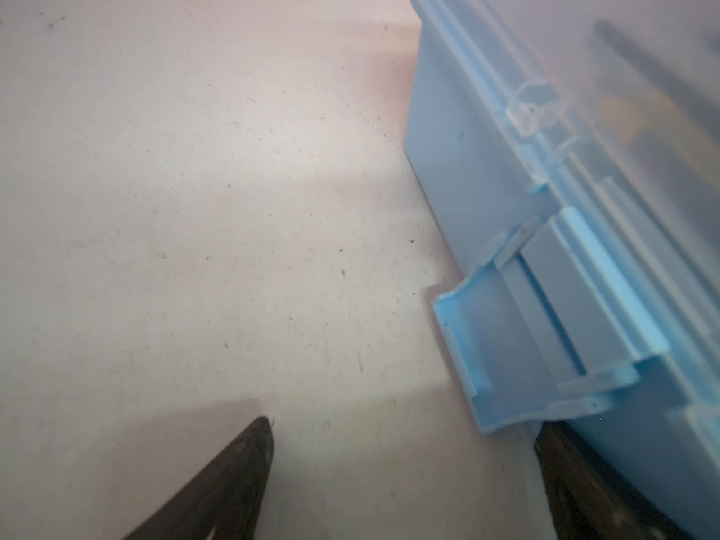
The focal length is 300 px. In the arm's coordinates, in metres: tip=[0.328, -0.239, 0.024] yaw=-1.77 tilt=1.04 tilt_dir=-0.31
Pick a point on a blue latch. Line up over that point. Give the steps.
Blue latch: pixel (478, 355)
Where the gripper would land: (393, 443)
Error right in the image ≈ 0.030 m
Error up in the image ≈ 0.028 m
Image right, in the arm's axes = (cos(yaw), sin(yaw)) = (cos(-1.77), sin(-1.77)) = (-0.198, -0.980)
Image up, in the arm's axes = (-sin(yaw), cos(yaw)) = (0.980, -0.198)
Move = error right × image right + error up × image up = 0.030 × (-0.198, -0.980) + 0.028 × (0.980, -0.198) = (0.021, -0.035) m
Goal = tip + move = (0.328, -0.239) + (0.021, -0.035) = (0.349, -0.274) m
Distance to move = √(0.021² + (-0.035)²) = 0.041 m
Lined up to begin with (within 0.02 m)? 0.041 ≥ 0.02, so no
